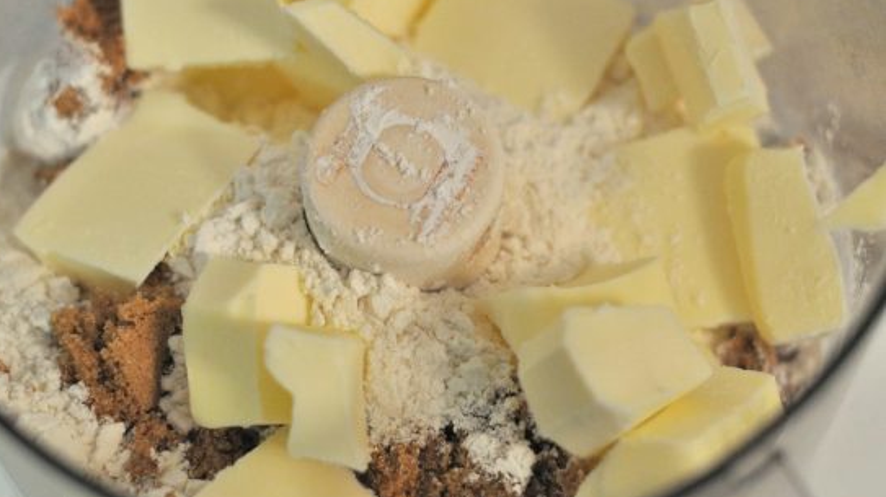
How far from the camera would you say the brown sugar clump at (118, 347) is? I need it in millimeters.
About 296 millimeters
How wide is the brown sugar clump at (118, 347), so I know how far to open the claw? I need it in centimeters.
About 2.2 centimeters
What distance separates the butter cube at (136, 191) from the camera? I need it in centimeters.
About 31.2 centimeters
